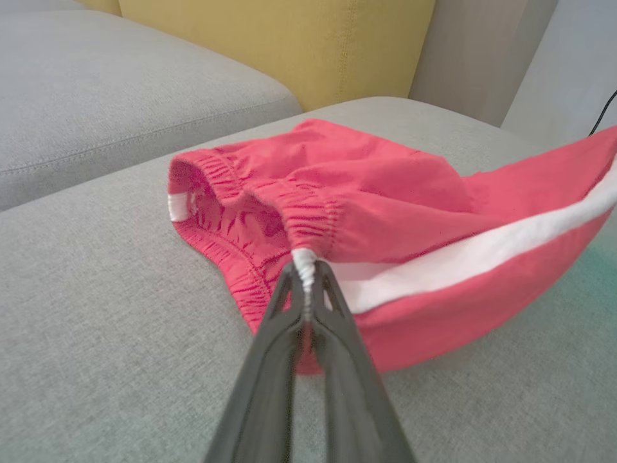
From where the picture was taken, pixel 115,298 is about 7in away.
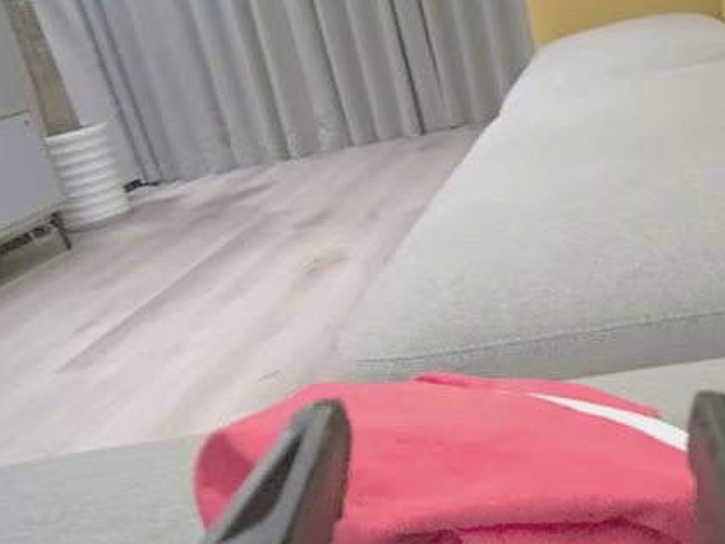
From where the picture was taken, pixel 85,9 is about 157in away.
